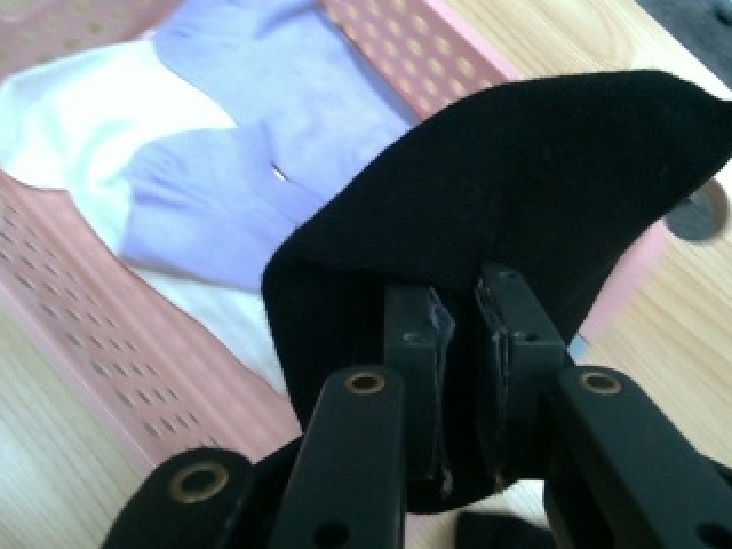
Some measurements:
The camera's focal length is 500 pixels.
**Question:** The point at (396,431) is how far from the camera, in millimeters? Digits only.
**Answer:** 61

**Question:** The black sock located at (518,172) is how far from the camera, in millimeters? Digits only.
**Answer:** 113

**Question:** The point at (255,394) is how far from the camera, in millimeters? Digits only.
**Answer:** 256

